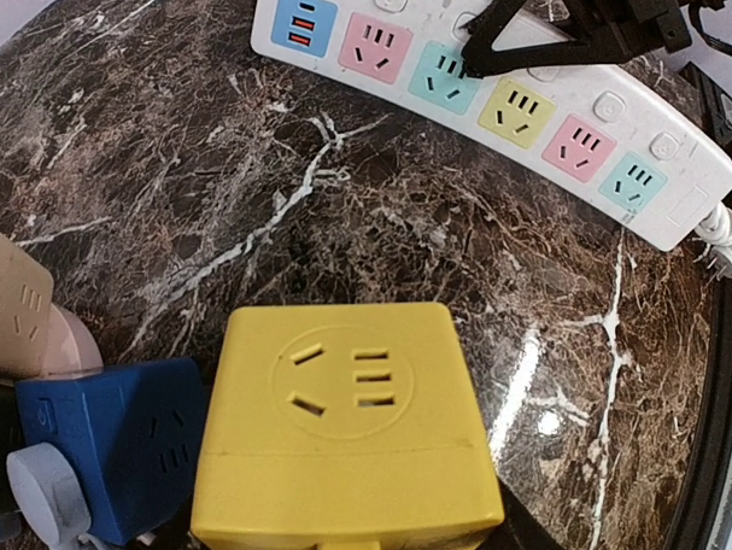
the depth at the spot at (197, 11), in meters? 0.291m
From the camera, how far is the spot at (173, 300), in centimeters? 20.5cm
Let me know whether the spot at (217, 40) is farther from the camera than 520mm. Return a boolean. false
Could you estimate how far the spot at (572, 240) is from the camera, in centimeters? 26.0cm
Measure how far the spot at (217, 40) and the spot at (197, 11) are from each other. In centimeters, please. 5.5cm
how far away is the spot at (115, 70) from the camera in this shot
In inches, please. 10.1in
